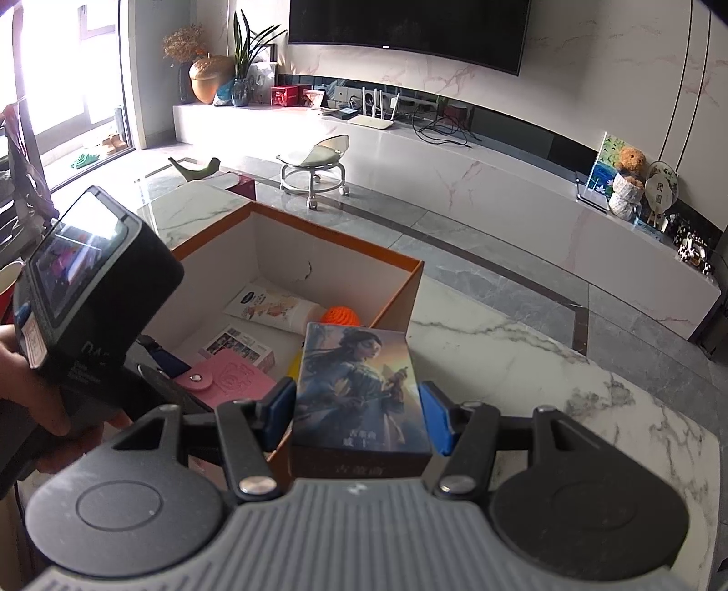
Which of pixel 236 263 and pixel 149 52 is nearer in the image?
pixel 236 263

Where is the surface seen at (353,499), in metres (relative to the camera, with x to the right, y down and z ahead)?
(-0.001, 0.034, 0.053)

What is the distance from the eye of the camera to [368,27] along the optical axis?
119.0cm

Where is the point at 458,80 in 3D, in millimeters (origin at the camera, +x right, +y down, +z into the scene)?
(453, -1035, 1265)

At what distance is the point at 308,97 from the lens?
1.697 metres

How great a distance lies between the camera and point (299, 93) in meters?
1.717

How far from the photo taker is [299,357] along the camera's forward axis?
13.40 inches

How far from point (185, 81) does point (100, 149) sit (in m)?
1.018

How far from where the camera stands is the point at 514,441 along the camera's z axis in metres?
0.083

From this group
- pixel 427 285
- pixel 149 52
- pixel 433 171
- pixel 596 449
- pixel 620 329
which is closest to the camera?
pixel 596 449

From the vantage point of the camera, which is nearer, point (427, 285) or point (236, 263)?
point (236, 263)

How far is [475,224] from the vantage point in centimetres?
140.4

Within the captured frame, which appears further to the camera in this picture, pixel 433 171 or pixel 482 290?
pixel 433 171

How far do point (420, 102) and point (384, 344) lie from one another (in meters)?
1.639

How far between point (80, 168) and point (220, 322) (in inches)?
111.05

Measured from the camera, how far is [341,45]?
1.321m

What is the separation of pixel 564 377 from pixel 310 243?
0.347 metres

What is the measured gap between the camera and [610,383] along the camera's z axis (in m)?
0.362

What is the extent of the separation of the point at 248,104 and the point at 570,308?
6.653 feet

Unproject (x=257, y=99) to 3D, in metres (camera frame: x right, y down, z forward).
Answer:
(-0.631, -1.284, 1.769)

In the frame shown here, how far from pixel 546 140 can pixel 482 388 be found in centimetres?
142.9

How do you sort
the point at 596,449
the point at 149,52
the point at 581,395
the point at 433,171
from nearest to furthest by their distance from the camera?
the point at 596,449 < the point at 581,395 < the point at 433,171 < the point at 149,52

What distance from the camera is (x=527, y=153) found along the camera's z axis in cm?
135.6
